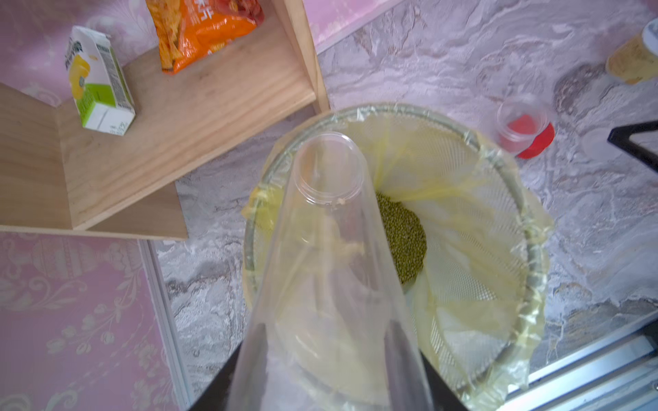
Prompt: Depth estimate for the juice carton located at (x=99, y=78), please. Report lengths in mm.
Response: 296 mm.

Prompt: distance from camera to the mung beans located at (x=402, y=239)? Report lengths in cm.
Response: 40 cm.

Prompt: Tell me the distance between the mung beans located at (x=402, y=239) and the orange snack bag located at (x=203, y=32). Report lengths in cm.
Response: 40 cm.

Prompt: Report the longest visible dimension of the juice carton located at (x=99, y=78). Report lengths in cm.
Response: 15 cm.

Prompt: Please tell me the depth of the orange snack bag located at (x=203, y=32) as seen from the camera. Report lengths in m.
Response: 0.29 m.

